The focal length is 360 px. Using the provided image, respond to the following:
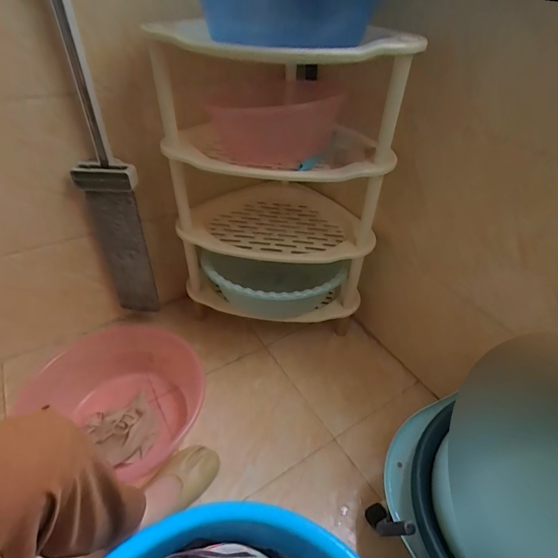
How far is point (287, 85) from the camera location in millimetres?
799

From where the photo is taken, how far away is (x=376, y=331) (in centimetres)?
100.9

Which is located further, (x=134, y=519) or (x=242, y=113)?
(x=242, y=113)

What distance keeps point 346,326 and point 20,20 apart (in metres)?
0.95

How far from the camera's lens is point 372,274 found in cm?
98.5

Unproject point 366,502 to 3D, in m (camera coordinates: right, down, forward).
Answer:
(0.168, 0.426, 0.686)

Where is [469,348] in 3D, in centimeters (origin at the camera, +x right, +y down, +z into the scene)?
(40.0, 14.6, 75.7)

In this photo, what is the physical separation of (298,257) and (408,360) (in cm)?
40.2

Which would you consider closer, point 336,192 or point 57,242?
point 57,242

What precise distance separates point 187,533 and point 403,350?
0.65 metres

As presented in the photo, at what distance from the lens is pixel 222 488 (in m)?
0.69

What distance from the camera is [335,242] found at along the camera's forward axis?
863 millimetres

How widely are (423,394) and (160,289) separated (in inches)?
29.45

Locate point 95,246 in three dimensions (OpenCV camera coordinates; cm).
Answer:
(-42.1, -7.4, 82.4)

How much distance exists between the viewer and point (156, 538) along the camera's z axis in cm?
49.6

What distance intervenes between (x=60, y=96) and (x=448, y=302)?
2.853ft

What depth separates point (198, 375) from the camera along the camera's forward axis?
85.7 cm

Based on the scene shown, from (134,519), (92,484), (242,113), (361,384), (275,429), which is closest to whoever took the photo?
(92,484)

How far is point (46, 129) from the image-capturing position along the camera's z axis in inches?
26.12

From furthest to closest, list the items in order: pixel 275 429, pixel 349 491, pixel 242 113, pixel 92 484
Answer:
1. pixel 275 429
2. pixel 349 491
3. pixel 242 113
4. pixel 92 484

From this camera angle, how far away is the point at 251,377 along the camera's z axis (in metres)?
0.89

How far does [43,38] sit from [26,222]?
1.146 feet

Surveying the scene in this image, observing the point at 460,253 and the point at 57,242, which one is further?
the point at 57,242
